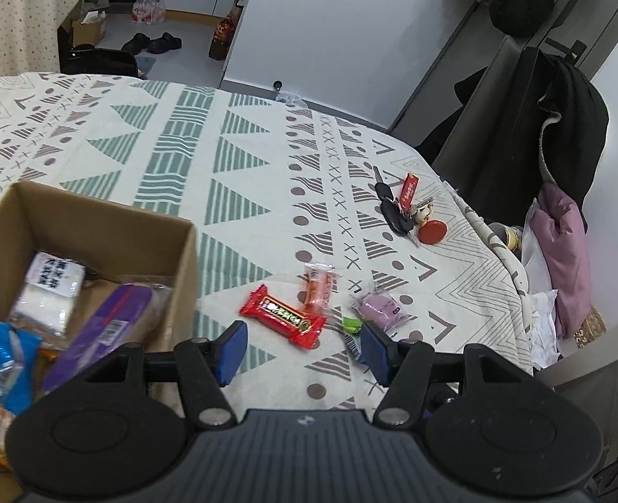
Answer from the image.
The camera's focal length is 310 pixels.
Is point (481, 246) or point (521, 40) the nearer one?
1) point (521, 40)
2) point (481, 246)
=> 2
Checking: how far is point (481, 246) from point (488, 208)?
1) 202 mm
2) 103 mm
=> 1
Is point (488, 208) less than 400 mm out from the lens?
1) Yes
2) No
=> 2
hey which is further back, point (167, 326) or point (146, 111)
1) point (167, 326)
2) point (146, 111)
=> 2
